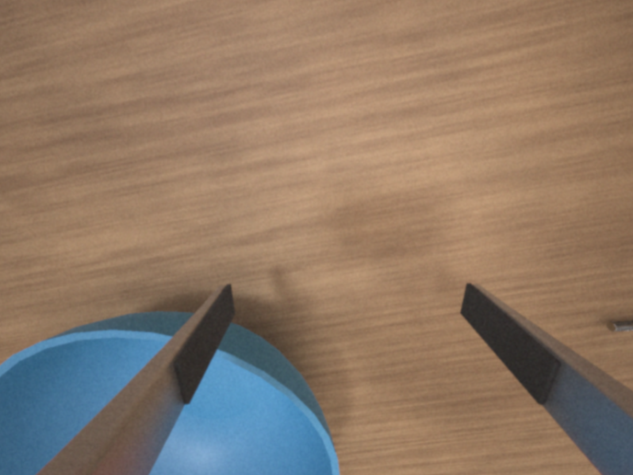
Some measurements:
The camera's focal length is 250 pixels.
Prompt: Estimate the true distance between the bowl seen at (208, 432) and the bolt seen at (627, 325).
A) 419 mm B) 250 mm
Response: B)

Prompt: Is the bolt seen at (627, 325) farther from the camera than the bowl seen at (208, 432), or is it the other way around?
A) the bolt B) the bowl
Response: B)

Prompt: depth of point (92, 112)
A) 110 mm B) 190 mm
Response: A)

Prompt: How far does the camera sit from point (615, 249)?
A) 126 mm B) 184 mm
Response: A)

Prompt: What's the camera depth reading for point (387, 444)?
A) 172 mm B) 248 mm
Response: A)

Prompt: Depth estimate for point (283, 56), please.
A) 146 mm B) 102 mm
Response: B)

Prompt: depth of point (463, 454)
A) 272 mm B) 175 mm C) 112 mm
Response: B)

